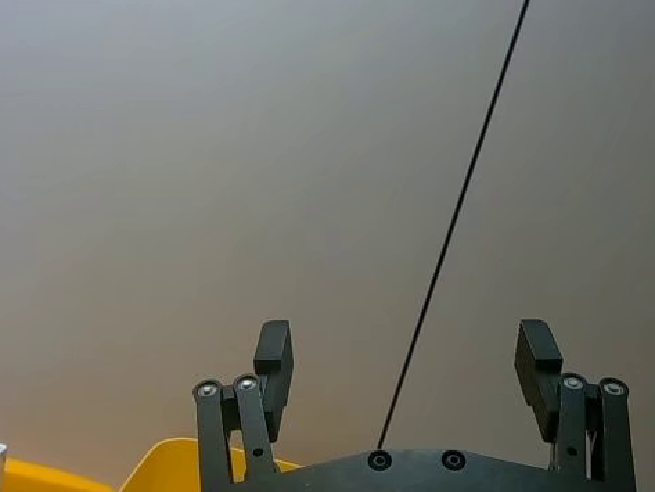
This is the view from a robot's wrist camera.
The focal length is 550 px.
### The spot at (391, 6) is how far from the spot at (542, 287)? Use cm.
About 28.1 cm

### Find the distance between the spot at (542, 287) and the camera. Use cm.
About 48.4 cm

### Give the 3D distance separating the spot at (338, 196) and the spot at (357, 211). Use cm.
About 2.2 cm

### How far does the spot at (391, 6) lie from the point of view of this shot? Use cm.
About 44.6 cm

### From the camera, how far is the spot at (75, 374)? Use cm.
About 54.1 cm

### Camera distance of the spot at (204, 239)? Use cm.
About 50.3 cm

